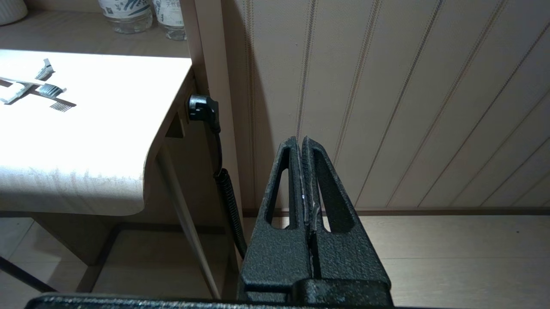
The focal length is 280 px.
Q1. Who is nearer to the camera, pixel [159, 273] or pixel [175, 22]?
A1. Pixel [175, 22]

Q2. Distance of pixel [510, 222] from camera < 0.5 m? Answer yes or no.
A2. No

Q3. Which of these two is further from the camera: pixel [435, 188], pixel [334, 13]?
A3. Pixel [435, 188]

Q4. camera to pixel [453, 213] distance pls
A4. 1.057 m

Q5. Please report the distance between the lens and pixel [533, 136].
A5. 0.777 m

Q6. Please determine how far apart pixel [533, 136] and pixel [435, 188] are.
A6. 0.305 m

